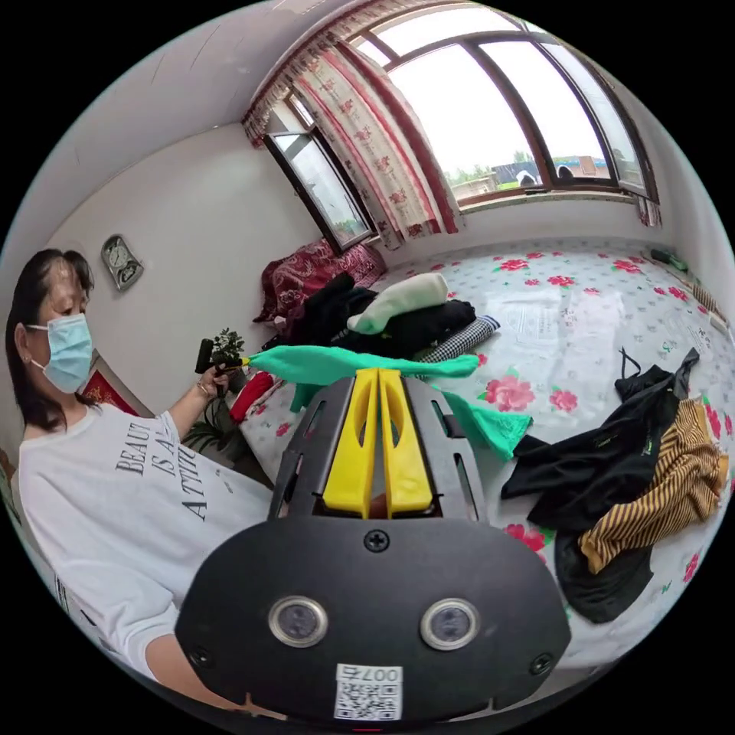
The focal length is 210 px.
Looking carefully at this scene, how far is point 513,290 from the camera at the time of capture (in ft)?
3.053

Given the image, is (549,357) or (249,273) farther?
(249,273)

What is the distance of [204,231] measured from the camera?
4.397ft

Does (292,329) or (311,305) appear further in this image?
(292,329)

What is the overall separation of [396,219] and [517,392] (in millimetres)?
1818

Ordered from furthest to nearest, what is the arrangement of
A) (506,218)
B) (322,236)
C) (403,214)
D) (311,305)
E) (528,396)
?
(322,236)
(403,214)
(506,218)
(311,305)
(528,396)

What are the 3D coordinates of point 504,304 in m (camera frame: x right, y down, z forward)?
(0.653, -0.349, 0.890)

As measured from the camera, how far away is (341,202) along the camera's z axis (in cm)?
179.5

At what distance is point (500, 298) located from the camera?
930 mm

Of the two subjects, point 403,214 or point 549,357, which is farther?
point 403,214

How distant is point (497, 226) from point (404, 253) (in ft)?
2.987

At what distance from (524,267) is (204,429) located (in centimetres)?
277.4

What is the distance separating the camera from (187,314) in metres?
1.423

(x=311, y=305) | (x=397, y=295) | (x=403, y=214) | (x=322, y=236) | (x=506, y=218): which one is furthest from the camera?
(x=322, y=236)

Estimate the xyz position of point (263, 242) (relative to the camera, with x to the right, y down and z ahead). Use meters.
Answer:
(-1.050, -1.329, 1.745)

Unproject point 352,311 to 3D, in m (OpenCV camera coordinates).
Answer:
(-0.075, -0.285, 0.925)

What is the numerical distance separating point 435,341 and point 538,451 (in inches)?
19.07

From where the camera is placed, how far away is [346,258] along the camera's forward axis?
1876mm

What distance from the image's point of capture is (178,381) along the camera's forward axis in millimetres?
1445

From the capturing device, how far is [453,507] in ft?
0.183

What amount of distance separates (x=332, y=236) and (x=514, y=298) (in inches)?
64.78

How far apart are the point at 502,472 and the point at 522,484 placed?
6.9 cm

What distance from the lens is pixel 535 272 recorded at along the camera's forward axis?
3.119ft
